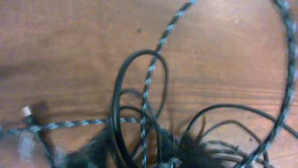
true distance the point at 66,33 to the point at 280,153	13.0 in
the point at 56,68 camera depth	5.9 in
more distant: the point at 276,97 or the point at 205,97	the point at 276,97
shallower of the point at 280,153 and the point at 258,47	the point at 280,153
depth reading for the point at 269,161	8.2 in
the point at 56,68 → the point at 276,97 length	13.4 in
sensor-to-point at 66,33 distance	6.5 in
